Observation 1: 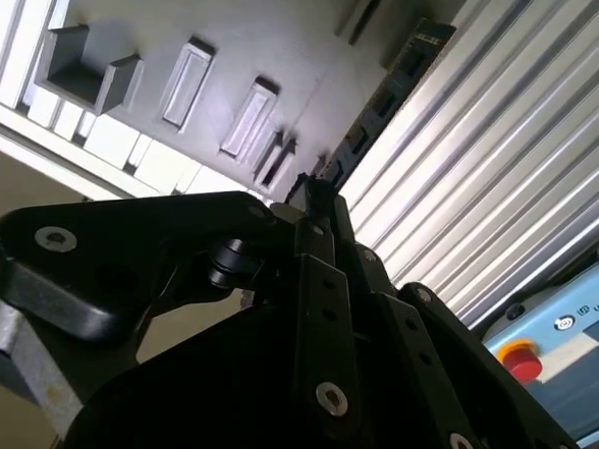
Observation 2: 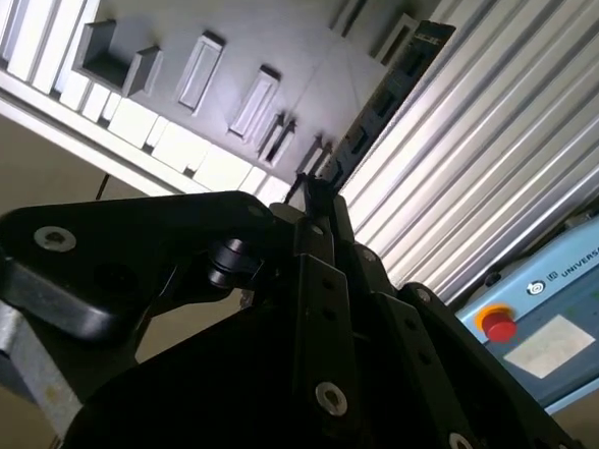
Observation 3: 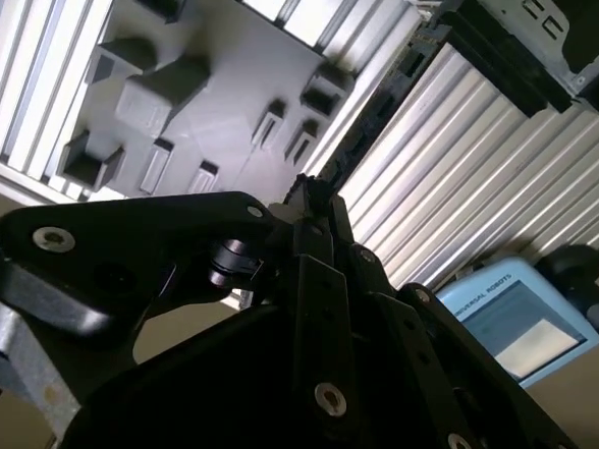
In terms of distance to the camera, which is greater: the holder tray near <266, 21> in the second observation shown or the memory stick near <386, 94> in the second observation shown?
The holder tray.

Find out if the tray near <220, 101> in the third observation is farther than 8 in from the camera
Yes.

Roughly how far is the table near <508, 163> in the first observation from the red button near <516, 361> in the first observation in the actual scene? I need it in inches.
7 in.

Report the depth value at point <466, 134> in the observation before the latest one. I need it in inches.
13 in.

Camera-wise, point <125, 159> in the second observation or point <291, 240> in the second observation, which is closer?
Point <291, 240> in the second observation.

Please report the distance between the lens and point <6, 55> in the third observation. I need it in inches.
14 in.

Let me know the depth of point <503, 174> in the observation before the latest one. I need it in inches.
14 in.

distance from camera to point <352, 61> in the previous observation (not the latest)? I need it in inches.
12 in.

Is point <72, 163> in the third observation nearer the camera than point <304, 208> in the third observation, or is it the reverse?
Point <304, 208> in the third observation.

